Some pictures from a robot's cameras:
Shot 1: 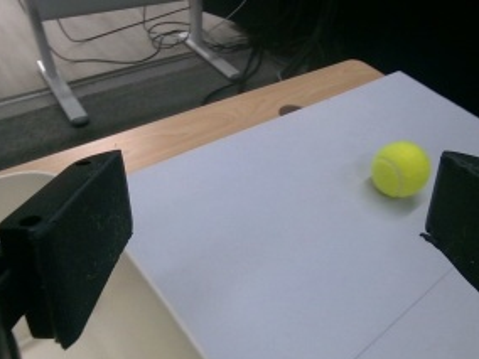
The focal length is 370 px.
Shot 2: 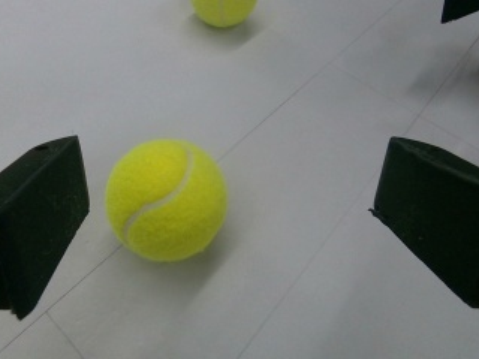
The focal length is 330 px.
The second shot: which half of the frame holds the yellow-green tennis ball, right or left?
Left.
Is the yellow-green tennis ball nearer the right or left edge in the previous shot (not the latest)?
Right.
